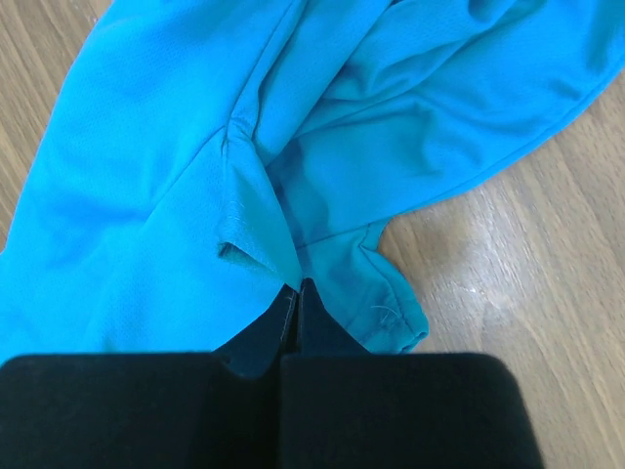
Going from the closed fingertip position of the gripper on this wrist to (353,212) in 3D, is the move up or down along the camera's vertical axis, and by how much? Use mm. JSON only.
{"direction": "up", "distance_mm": 30}

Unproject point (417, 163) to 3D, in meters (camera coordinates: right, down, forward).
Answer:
(0.042, -0.030, 0.157)

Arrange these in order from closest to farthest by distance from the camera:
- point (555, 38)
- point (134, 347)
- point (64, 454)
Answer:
point (64, 454)
point (555, 38)
point (134, 347)

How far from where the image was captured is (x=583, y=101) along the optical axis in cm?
14.6

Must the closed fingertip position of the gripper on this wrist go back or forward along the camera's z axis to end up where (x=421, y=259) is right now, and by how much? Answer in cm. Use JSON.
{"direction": "forward", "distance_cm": 2.7}

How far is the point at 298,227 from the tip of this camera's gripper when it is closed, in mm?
31

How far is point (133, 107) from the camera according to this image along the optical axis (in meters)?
0.154

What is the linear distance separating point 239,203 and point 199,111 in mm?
44

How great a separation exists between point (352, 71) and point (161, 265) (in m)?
0.111

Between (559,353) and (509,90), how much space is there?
11.8cm

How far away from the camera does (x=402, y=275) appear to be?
17.8 centimetres

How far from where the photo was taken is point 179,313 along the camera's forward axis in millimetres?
168

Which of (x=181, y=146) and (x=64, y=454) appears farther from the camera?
(x=181, y=146)

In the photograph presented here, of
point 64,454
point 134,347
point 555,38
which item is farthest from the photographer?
point 134,347

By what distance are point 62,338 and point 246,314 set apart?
4.09 inches

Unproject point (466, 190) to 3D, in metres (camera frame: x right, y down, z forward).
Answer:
(0.062, -0.019, 0.157)

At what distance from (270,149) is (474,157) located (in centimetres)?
8.0

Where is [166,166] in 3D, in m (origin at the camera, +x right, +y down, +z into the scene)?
(-0.062, -0.029, 0.159)

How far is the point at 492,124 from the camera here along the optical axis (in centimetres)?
14.9

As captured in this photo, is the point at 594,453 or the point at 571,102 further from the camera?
the point at 594,453

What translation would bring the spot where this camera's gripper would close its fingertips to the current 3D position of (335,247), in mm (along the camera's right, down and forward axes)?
(15, -15, 20)

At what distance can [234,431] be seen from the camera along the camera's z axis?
0.154 feet

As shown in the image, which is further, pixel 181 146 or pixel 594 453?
pixel 594 453

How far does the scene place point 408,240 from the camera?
17.5 centimetres

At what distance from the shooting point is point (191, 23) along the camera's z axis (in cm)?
14.1

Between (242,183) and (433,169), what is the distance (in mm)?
76

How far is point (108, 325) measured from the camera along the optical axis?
172 mm
